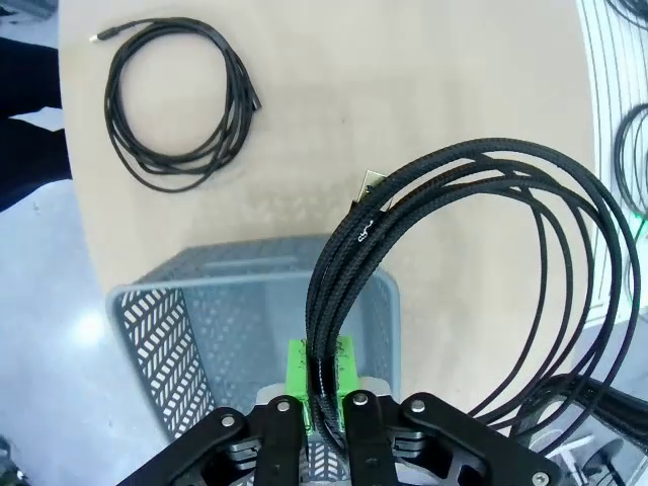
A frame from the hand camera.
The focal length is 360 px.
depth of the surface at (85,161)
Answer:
about 0.324 meters
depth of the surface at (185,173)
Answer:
about 0.326 meters
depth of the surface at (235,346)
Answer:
about 0.400 meters
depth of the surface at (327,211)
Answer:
about 0.352 meters
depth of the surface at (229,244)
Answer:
about 0.354 meters
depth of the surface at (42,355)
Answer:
about 1.389 meters
